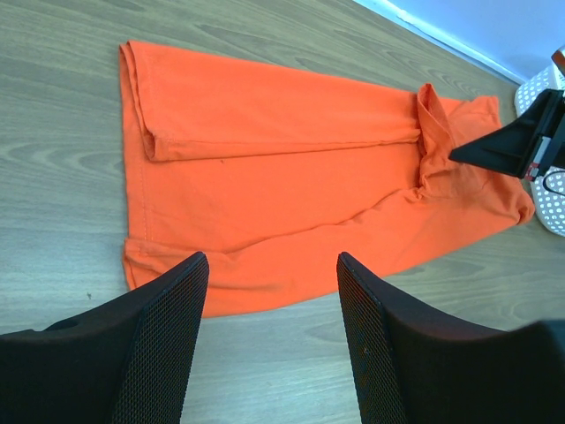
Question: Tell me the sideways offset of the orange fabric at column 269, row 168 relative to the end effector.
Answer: 10 millimetres left.

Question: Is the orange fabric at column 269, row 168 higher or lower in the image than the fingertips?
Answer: Higher.

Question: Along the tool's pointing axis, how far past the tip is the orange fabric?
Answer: 186 millimetres.

